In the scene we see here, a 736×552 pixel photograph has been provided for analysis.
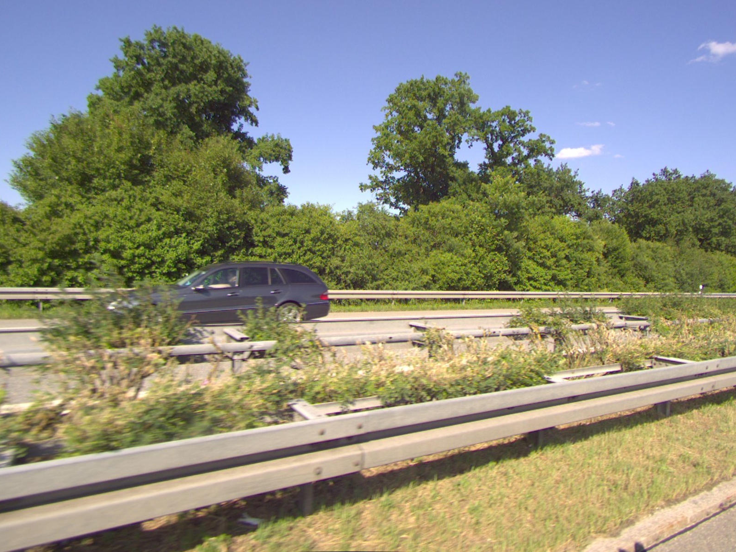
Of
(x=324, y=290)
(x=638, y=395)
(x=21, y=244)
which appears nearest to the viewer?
(x=638, y=395)

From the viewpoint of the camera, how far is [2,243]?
44.8ft

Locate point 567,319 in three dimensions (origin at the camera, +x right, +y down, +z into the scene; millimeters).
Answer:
(2428, 516, 5596)

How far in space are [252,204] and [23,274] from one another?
9319 mm

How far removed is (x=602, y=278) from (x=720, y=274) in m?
18.8

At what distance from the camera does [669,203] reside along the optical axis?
54689 mm

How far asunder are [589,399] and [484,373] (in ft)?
3.14

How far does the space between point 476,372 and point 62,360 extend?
8.54 ft

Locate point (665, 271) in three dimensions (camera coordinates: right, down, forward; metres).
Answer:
(22.87, -0.33, 35.57)

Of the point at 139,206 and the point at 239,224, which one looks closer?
the point at 139,206

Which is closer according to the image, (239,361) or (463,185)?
(239,361)

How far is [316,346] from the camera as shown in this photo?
3558 millimetres

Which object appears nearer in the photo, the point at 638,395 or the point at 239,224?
the point at 638,395

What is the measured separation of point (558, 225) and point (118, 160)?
24839 mm

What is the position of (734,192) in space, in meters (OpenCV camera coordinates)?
(49.04, -10.78, 62.31)

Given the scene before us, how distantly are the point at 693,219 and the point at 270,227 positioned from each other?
5415cm

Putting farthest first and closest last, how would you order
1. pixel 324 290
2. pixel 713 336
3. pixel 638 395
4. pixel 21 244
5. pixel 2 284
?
pixel 21 244
pixel 2 284
pixel 324 290
pixel 713 336
pixel 638 395

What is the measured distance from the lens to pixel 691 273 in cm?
3778

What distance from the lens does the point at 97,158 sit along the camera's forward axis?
55.0 feet

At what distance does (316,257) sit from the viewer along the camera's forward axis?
18733mm

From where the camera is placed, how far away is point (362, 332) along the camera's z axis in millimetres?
4496

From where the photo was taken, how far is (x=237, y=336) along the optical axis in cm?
354

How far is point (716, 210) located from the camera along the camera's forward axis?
53566 millimetres
